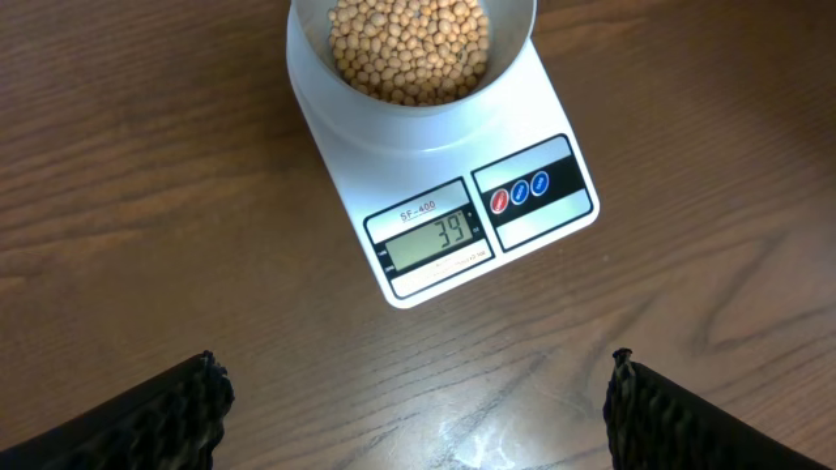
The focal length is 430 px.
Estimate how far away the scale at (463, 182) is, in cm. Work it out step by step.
True size ≈ 15.2 cm
Edge pixels: (326, 166), (545, 70)
Apparent size = √((545 − 326)² + (166 − 70)²) = 239 px
Distance from the camera = focal length × true size ÷ apparent size = 430 × 15.2 ÷ 239 = 27.3 cm
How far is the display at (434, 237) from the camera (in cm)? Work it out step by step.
True size ≈ 5.2 cm
Edge pixels: (390, 257), (467, 223)
Apparent size = √((467 − 390)² + (257 − 223)²) = 84 px
Distance from the camera = focal length × true size ÷ apparent size = 430 × 5.2 ÷ 84 = 26.6 cm
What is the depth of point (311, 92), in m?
0.22
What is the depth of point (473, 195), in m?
0.26
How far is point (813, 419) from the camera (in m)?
0.29
